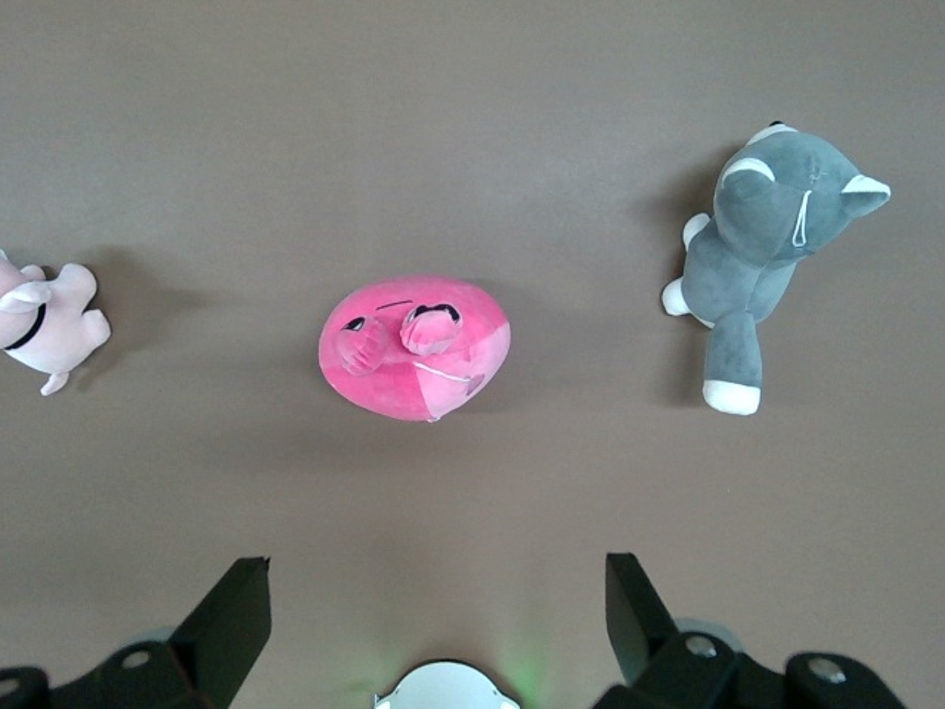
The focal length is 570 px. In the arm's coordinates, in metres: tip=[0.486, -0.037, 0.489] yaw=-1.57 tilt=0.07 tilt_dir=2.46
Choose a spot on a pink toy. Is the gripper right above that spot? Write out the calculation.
Pink toy: pixel (414, 344)
Where the gripper would land: (477, 354)
Gap right in the picture ≈ -0.049 m
Gap up in the picture ≈ 0.019 m
Picture right, in the arm's axes = (cos(yaw), sin(yaw)) = (cos(-1.57), sin(-1.57)) = (0.001, -1.000)
Picture up, in the arm's axes = (-sin(yaw), cos(yaw)) = (1.000, 0.001)
Move = gap right × picture right + gap up × picture up = -0.049 × (0.001, -1.000) + 0.019 × (1.000, 0.001) = (0.019, 0.049) m
Goal = tip + move = (0.486, -0.037) + (0.019, 0.049) = (0.505, 0.012) m
Length of the move = √(0.019² + 0.049²) = 0.053 m
Lined up (within 0.02 m)? 0.053 ≥ 0.02, so no
